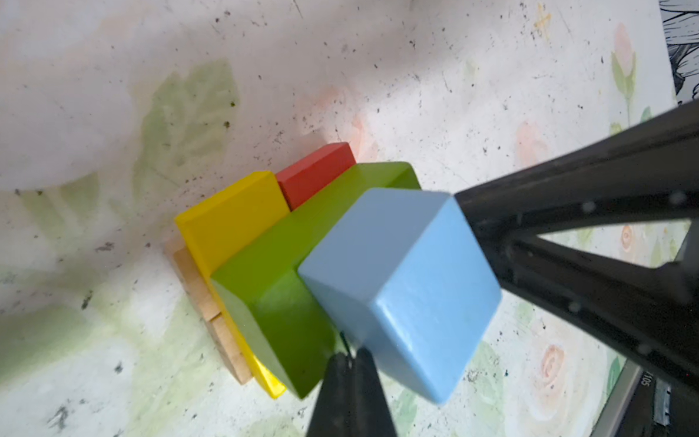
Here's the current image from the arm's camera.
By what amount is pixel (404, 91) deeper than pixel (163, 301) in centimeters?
5.6 cm.
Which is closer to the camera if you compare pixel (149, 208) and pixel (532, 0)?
Pixel (149, 208).
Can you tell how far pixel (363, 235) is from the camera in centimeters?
9.1 cm.
